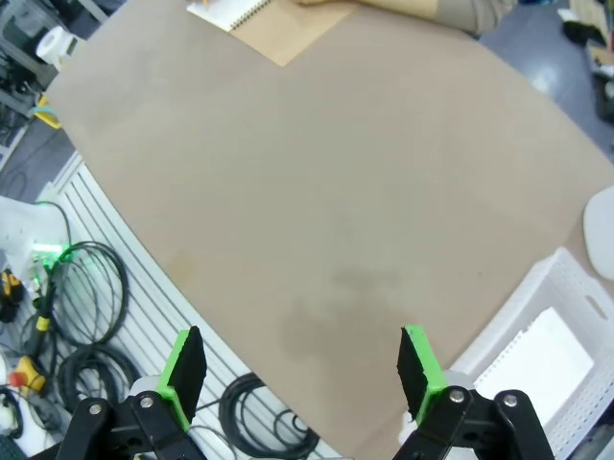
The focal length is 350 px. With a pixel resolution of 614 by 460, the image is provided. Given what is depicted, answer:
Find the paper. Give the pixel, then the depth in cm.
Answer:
[543, 357], 37.5 cm

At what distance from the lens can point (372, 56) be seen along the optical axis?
475mm

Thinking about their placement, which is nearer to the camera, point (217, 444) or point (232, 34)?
point (232, 34)

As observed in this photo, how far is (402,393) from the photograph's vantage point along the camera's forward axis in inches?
15.86

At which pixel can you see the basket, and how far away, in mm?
[522, 298], 346 mm

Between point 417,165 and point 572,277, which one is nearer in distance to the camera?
point 572,277

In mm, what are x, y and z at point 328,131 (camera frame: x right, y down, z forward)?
(28, -150, 467)

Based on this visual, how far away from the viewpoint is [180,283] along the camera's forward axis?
0.467 m

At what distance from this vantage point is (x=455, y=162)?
43.4cm

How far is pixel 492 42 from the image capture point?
135.8cm

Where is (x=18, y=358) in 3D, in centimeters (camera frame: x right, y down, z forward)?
(-72.7, 29.9, 61.9)

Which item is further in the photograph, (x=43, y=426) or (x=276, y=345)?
(x=43, y=426)

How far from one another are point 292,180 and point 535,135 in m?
0.366

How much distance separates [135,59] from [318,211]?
1.554ft

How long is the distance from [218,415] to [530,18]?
2.200 m

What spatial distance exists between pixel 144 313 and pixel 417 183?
0.542 meters

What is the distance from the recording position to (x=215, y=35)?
0.527m

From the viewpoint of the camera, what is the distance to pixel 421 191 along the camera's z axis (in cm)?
43.6

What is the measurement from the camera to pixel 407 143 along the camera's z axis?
1.470ft
